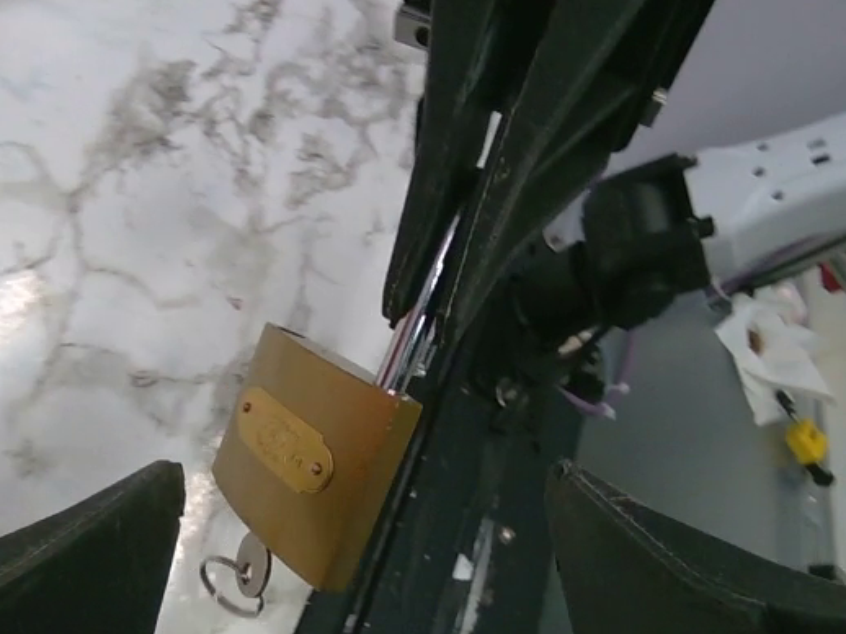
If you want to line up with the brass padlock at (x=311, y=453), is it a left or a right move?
left
